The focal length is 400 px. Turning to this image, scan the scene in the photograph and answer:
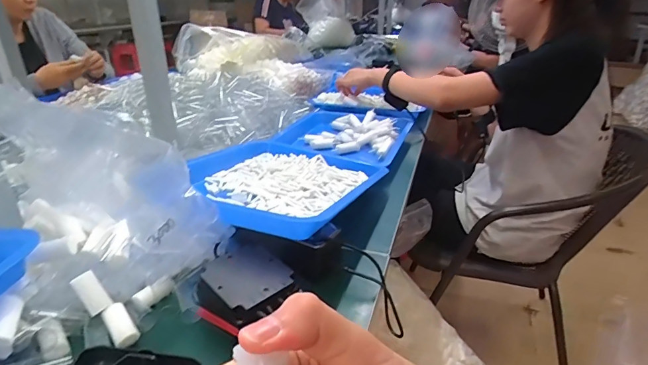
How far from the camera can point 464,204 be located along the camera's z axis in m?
1.056

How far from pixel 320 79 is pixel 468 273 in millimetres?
690

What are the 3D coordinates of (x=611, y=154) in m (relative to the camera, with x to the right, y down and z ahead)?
(0.768, -0.075, 1.072)

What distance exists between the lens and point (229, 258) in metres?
0.415

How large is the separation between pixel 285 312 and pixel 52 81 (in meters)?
1.341

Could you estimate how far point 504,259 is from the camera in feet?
3.590

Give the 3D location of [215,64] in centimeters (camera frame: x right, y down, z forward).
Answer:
(-41.2, -44.7, 151.3)

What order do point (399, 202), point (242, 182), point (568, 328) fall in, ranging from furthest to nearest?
point (568, 328)
point (399, 202)
point (242, 182)

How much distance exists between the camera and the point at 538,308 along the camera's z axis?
1.473 metres

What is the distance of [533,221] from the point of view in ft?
3.232

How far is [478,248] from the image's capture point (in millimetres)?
1075

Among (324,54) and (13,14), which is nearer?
(13,14)

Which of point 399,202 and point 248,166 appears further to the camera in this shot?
point 399,202

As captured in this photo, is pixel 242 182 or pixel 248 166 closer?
pixel 242 182

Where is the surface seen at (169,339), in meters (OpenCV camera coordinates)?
(-0.152, 0.154, 0.393)

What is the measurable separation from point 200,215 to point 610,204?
3.195ft

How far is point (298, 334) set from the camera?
5.77 inches

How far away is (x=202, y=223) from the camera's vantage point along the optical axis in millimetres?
420

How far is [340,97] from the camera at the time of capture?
1.074 metres

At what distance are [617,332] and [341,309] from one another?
2.046 feet

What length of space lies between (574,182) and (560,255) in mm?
198

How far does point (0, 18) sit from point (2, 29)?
1.9 cm

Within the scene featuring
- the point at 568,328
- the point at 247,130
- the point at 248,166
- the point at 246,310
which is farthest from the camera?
the point at 568,328
